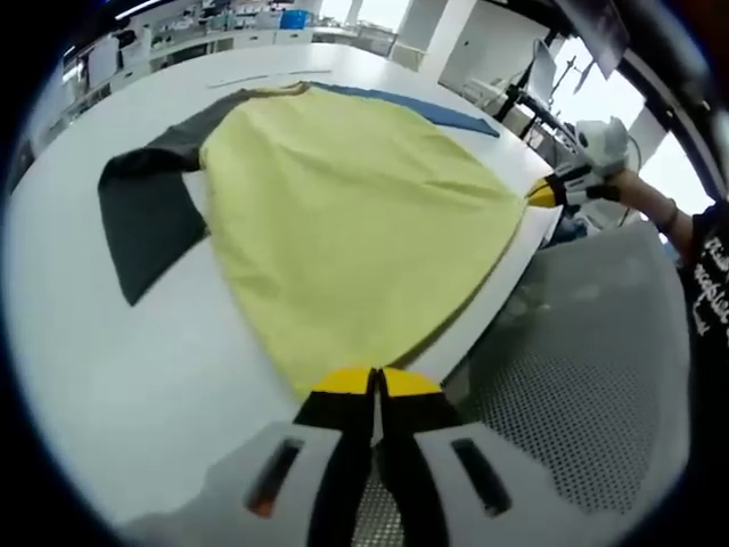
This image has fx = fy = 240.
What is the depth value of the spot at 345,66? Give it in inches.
19.6
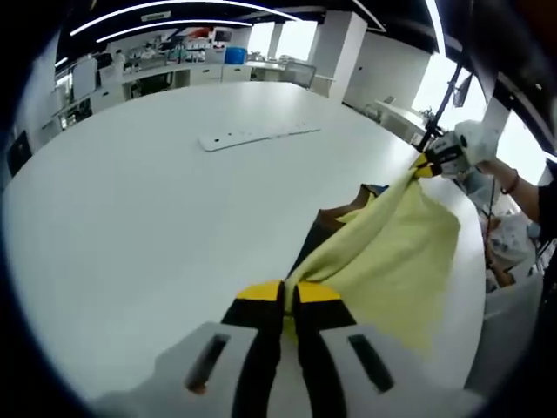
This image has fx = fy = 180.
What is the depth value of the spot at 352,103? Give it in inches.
171.0
